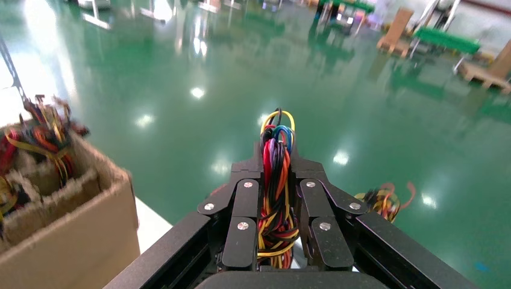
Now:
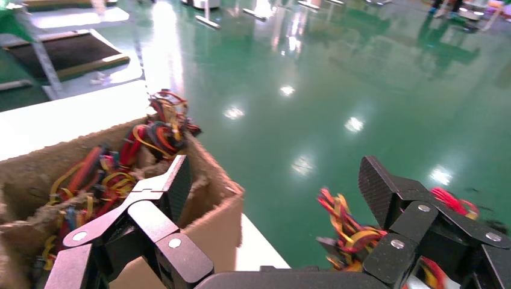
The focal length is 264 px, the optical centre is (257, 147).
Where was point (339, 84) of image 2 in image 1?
[244, 83]
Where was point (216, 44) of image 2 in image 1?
[111, 47]
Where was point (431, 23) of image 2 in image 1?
[317, 28]
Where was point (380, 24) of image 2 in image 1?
[276, 29]
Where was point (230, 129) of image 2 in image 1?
[137, 135]
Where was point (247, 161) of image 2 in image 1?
[159, 165]
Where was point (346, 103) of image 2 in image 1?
[252, 101]
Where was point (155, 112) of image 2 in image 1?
[31, 116]
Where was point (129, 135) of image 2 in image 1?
[1, 140]
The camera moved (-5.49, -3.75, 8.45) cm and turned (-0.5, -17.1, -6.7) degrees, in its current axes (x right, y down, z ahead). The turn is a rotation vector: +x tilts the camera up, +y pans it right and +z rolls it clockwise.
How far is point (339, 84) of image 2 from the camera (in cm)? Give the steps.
Match in image 1: (244, 83)
Lens distortion: small
With the camera's turn undone = (244, 83) rotated by (0.5, 17.1, 6.7) degrees = (332, 82)
Shift in x = 332 − 339 = -7 px, too small to triangulate
Depth by eye ≈ 279.5 cm
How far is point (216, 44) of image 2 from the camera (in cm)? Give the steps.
Match in image 1: (111, 47)
Lens distortion: small
With the camera's turn undone = (111, 47) rotated by (0.5, 17.1, 6.7) degrees = (212, 44)
Shift in x = 212 − 216 = -4 px, too small to triangulate
Depth by eye ≈ 322.6 cm
